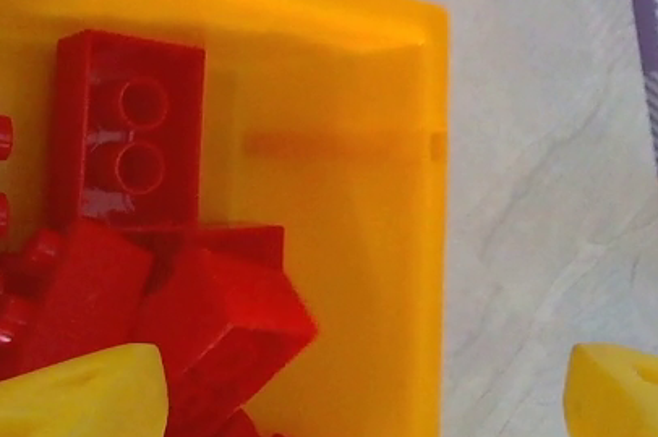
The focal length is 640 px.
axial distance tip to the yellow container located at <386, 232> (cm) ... 6.6
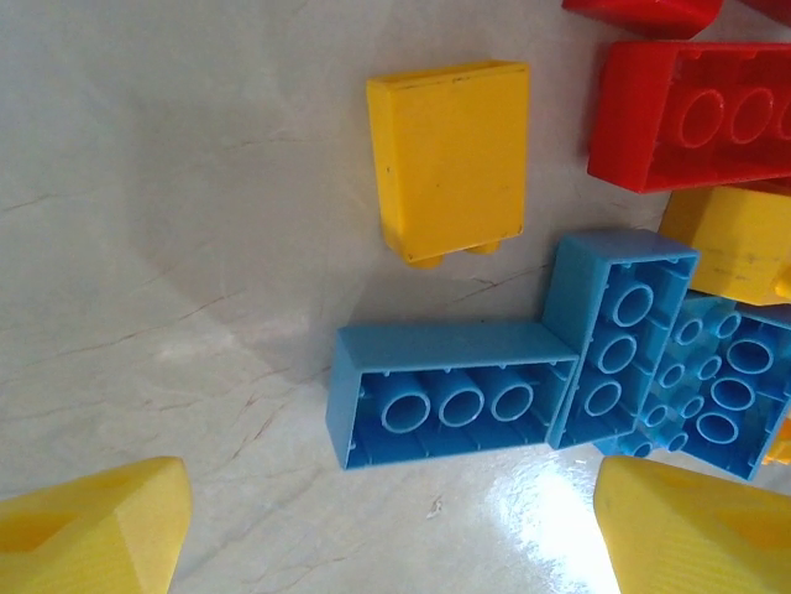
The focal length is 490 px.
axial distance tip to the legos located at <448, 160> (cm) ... 3.7
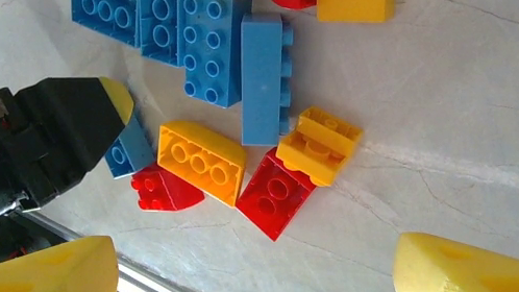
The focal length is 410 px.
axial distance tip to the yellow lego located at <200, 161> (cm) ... 15.1
